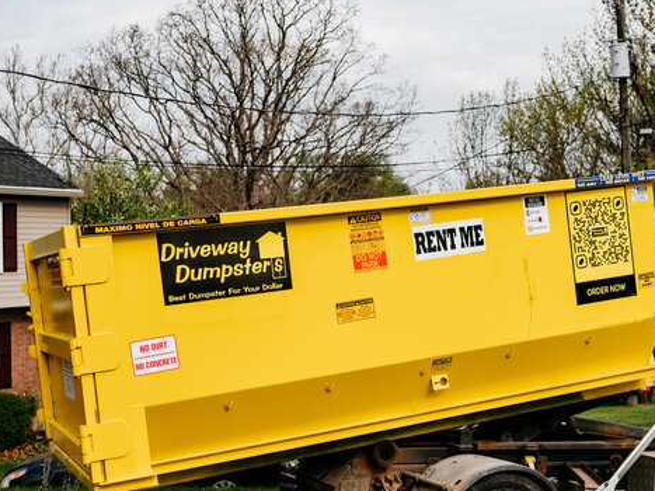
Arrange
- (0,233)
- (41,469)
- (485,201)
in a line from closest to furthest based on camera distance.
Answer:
(485,201), (41,469), (0,233)

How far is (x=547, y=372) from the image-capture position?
7787mm

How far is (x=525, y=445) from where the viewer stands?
303 inches

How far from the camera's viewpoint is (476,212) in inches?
295

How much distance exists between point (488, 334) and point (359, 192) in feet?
109

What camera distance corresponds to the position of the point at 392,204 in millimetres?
7203

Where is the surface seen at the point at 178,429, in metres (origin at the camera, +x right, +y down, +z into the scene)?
(-1.03, 1.28, 6.62)

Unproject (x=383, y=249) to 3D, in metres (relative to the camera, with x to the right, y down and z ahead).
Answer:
(0.43, 0.03, 7.20)

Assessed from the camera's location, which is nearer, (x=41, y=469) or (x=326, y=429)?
(x=326, y=429)

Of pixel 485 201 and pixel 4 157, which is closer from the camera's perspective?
pixel 485 201

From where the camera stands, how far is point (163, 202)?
33640mm

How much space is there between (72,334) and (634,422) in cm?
1558

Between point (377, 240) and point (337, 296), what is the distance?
1.80 feet

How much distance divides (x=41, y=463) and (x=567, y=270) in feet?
32.0

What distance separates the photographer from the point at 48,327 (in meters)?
7.86

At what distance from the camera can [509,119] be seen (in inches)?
1401

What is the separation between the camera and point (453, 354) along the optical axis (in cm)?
733

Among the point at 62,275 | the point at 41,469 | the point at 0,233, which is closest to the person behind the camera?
the point at 62,275

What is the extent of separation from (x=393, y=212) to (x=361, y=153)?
33.7 metres

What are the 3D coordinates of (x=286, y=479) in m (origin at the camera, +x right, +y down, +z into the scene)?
(-0.36, 2.07, 8.38)

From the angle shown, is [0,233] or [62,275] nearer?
[62,275]

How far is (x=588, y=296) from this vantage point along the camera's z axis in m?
7.81

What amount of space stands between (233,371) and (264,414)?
0.43m
